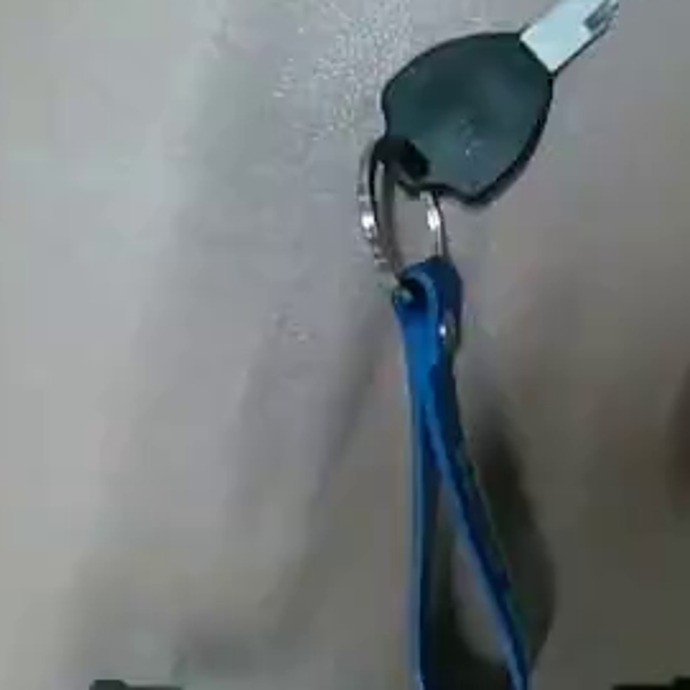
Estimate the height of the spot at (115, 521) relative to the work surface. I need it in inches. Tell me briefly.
It's 0.0 in up.
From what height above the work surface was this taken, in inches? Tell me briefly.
The camera is at 7.5 in.
